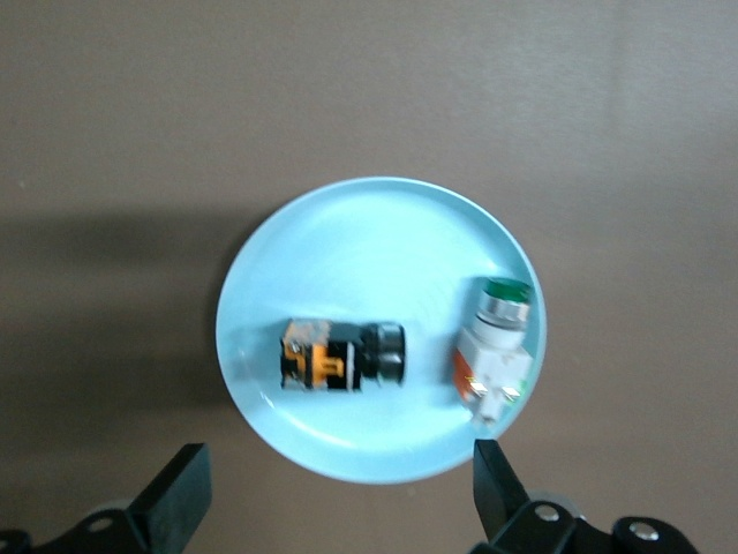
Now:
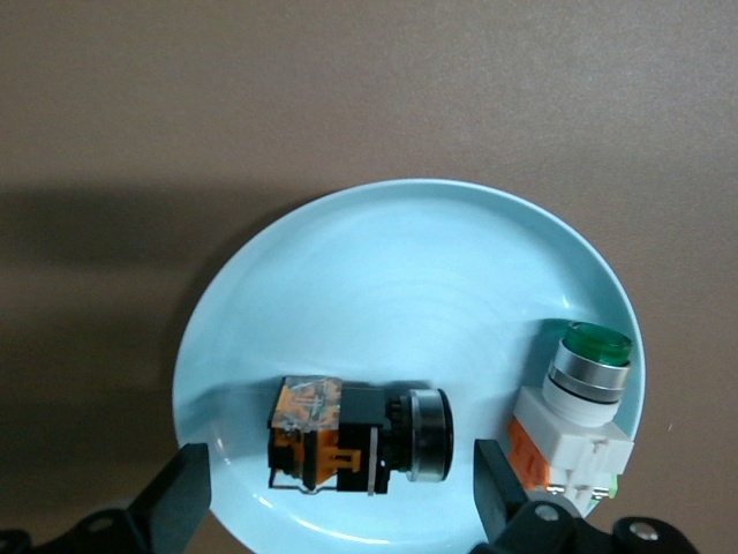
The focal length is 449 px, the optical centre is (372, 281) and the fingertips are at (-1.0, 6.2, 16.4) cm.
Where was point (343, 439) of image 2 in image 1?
[330, 352]
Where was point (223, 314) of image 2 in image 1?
[248, 274]
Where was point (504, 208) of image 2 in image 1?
[442, 198]
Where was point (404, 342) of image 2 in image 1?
[375, 293]
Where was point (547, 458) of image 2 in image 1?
[472, 369]
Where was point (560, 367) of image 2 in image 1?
[482, 306]
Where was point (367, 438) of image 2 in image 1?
[346, 350]
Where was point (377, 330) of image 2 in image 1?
[356, 284]
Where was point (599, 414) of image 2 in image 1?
[508, 338]
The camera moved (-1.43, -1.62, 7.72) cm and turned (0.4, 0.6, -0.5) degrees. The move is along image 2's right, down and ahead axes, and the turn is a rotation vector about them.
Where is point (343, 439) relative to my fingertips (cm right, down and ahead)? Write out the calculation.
Same point in image 1: (330, 352)
Lens distortion: small
With the camera's turn undone = (330, 352) rotated by (-0.4, -0.6, 0.5) degrees = (325, 355)
Parallax in y = 355 − 439 = -84 px
Pixels from centre = 355 − 281 = 74 px
Depth = (focal length × move down − pixels from centre × move ahead) / parallax = (449 × (-1.62) − 74 × 7.72) / (-84) = (-727.38 − 571.28) / (-84) = -1298.66 / (-84) = 15.5 cm
Right of the camera = (x − centre x) × depth / focal length = (343 − 372) × 15.5 / 449 = -1.0 cm
Down from the camera = (y − centre y) × depth / focal length = (439 − 281) × 15.5 / 449 = 5.5 cm
From the fingertips = (right, down, depth) − fingertips = (-1.0, 5.5, 15.5) − (-1.0, 6.2, 16.4) = (0.0, -0.7, -0.9) cm
Between the fingers? yes
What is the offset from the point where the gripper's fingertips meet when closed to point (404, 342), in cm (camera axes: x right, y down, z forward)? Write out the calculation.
Same point in image 1: (375, 293)
Lens distortion: small
With the camera's turn undone = (375, 293) rotated by (-0.4, -0.6, 0.5) degrees = (370, 296)
Parallax in y = 296 − 342 = -46 px
Pixels from centre = 296 − 281 = 15 px
Depth = (focal length × move down − pixels from centre × move ahead) / parallax = (449 × (-1.62) − 15 × 7.72) / (-46) = (-727.38 − 115.8) / (-46) = -843.18 / (-46) = 18.3 cm
Right of the camera = (x − centre x) × depth / focal length = (404 − 372) × 18.3 / 449 = 1.3 cm
Down from the camera = (y − centre y) × depth / focal length = (342 − 281) × 18.3 / 449 = 2.5 cm
From the fingertips = (right, down, depth) − fingertips = (1.3, 2.5, 18.3) − (-1.0, 6.2, 16.4) = (2.3, -3.7, 1.9) cm
Between the fingers? no
